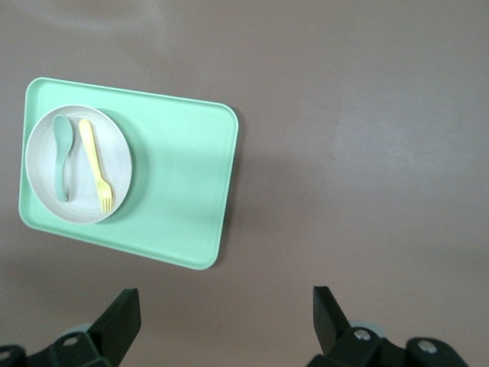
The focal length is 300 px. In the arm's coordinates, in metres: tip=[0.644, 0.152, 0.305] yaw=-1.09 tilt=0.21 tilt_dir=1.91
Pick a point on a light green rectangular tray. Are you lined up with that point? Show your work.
Light green rectangular tray: at (169, 218)
Spot straight below the gripper: (277, 206)
Offset right in the image: about -0.177 m
Offset up in the image: about -0.022 m
Image right, in the arm's axes = (cos(yaw), sin(yaw)) = (cos(-1.09), sin(-1.09)) = (0.462, -0.887)
Image up, in the arm's axes = (-sin(yaw), cos(yaw)) = (0.887, 0.462)
Move = offset right * image right + offset up * image up = -0.177 * (0.462, -0.887) + (-0.022) * (0.887, 0.462) = (-0.101, 0.147) m
New position = tip + move = (0.644, 0.152) + (-0.101, 0.147) = (0.543, 0.299) m
Distance to move = sqrt((-0.101)^2 + 0.147^2) = 0.178 m
Lined up (within 0.02 m)? 0.178 >= 0.02, so no
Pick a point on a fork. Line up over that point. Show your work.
Fork: at (104, 190)
Spot straight below the gripper: (277, 206)
Offset right in the image: about -0.288 m
Offset up in the image: about 0.024 m
Image right, in the arm's axes = (cos(yaw), sin(yaw)) = (cos(-1.09), sin(-1.09)) = (0.462, -0.887)
Image up, in the arm's axes = (-sin(yaw), cos(yaw)) = (0.887, 0.462)
Move = offset right * image right + offset up * image up = -0.288 * (0.462, -0.887) + 0.024 * (0.887, 0.462) = (-0.112, 0.267) m
New position = tip + move = (0.644, 0.152) + (-0.112, 0.267) = (0.532, 0.419) m
Distance to move = sqrt((-0.112)^2 + 0.267^2) = 0.290 m
Lined up to begin with (within 0.02 m)? 0.290 >= 0.02, so no
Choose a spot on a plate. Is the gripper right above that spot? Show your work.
Plate: at (82, 209)
Spot straight below the gripper: (277, 206)
Offset right in the image: about -0.337 m
Offset up in the image: about -0.009 m
Image right, in the arm's axes = (cos(yaw), sin(yaw)) = (cos(-1.09), sin(-1.09)) = (0.462, -0.887)
Image up, in the arm's axes = (-sin(yaw), cos(yaw)) = (0.887, 0.462)
Move = offset right * image right + offset up * image up = -0.337 * (0.462, -0.887) + (-0.009) * (0.887, 0.462) = (-0.164, 0.295) m
New position = tip + move = (0.644, 0.152) + (-0.164, 0.295) = (0.480, 0.447) m
Distance to move = sqrt((-0.164)^2 + 0.295^2) = 0.338 m
Lined up (within 0.02 m)? 0.338 >= 0.02, so no
